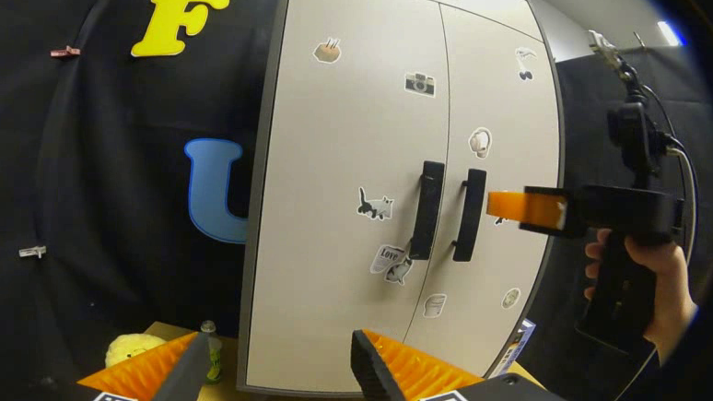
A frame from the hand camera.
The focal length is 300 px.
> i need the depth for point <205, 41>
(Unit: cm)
66.8
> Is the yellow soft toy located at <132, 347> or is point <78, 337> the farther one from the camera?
point <78, 337>
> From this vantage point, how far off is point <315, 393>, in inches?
18.0
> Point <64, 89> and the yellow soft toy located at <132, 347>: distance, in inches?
33.3
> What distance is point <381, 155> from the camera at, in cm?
40.8
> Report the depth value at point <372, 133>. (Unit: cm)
40.3
